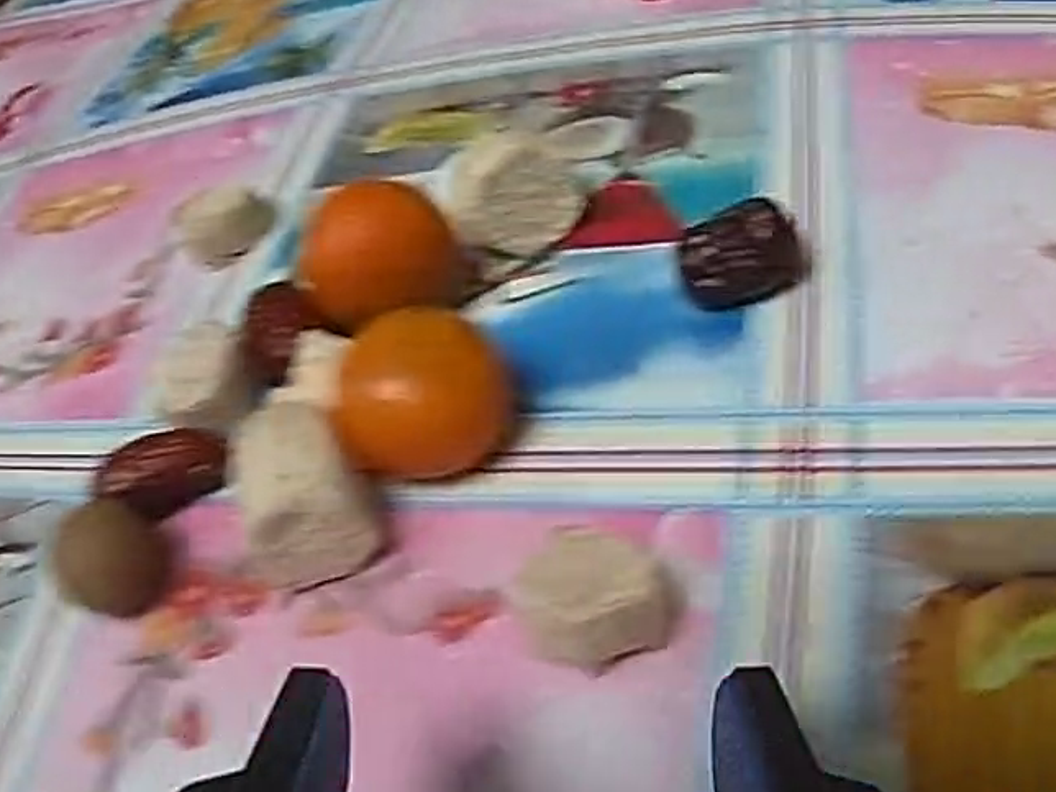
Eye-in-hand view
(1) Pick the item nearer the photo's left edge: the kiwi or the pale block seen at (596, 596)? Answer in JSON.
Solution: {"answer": "the kiwi"}
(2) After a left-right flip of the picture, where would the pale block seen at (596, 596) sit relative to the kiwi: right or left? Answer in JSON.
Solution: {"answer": "left"}
